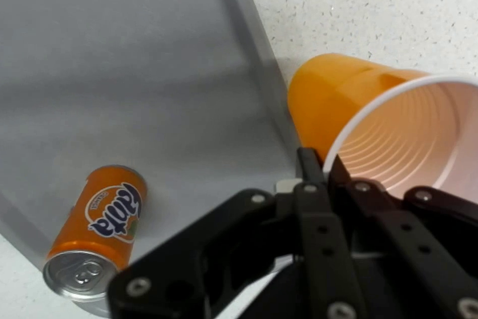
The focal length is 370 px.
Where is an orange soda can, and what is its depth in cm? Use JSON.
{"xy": [97, 230], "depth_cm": 27.0}
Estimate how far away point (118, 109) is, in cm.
31.6
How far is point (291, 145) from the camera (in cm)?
34.2
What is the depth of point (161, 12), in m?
0.280
